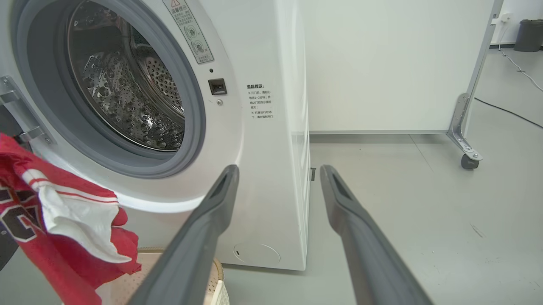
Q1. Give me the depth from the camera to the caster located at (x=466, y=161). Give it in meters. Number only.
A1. 0.703

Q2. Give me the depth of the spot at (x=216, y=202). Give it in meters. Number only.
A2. 0.080

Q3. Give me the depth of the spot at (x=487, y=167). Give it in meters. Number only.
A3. 0.707

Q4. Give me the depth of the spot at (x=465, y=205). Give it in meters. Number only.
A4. 0.594

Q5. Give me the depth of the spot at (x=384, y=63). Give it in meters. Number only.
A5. 0.712

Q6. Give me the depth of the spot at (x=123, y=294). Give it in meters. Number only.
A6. 0.432

